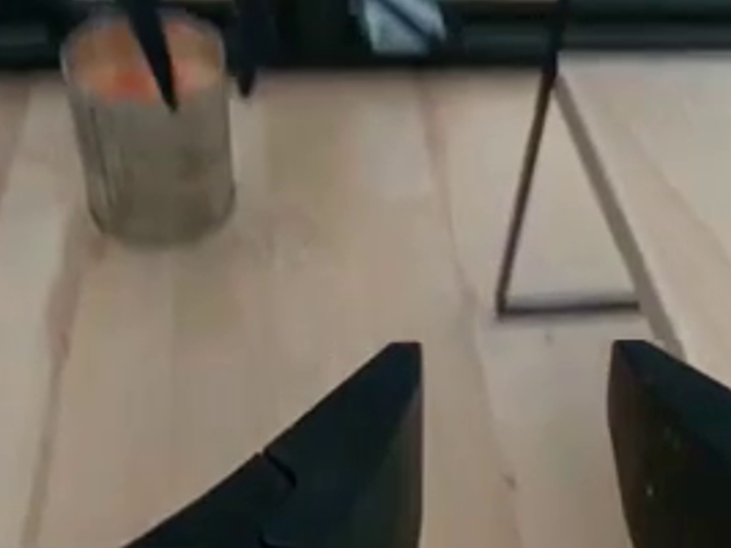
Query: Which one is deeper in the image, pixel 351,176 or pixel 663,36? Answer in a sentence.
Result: I think pixel 663,36.
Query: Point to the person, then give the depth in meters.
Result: I can't see the person here.
